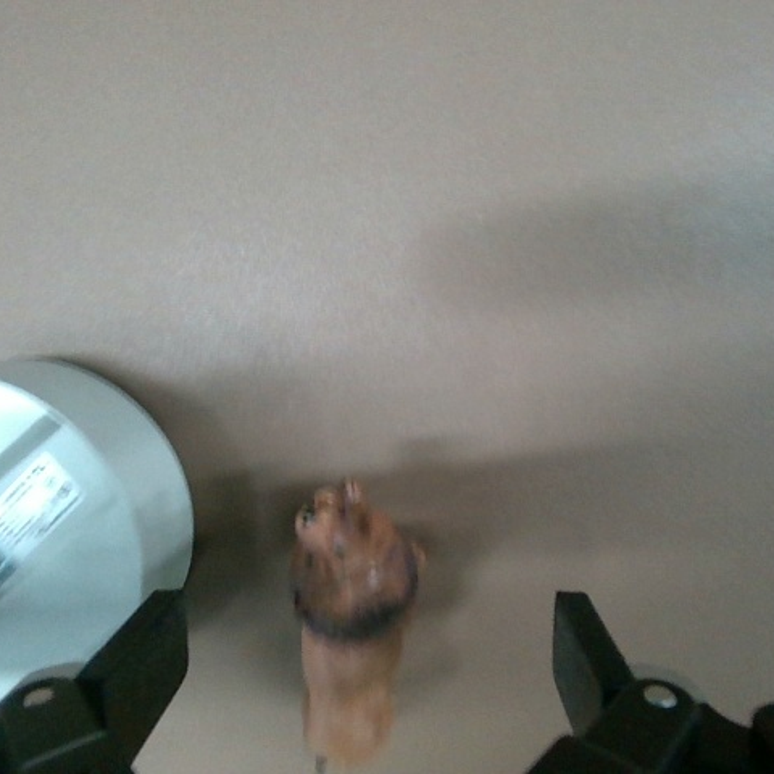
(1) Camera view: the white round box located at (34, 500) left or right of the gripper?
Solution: Left
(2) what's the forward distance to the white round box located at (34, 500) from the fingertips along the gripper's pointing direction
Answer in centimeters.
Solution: 3.9 centimeters
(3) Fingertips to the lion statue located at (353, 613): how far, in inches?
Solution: 0.7 inches
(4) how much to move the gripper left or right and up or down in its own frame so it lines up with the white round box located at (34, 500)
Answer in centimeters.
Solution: 11.1 centimeters to the left and 2.4 centimeters up
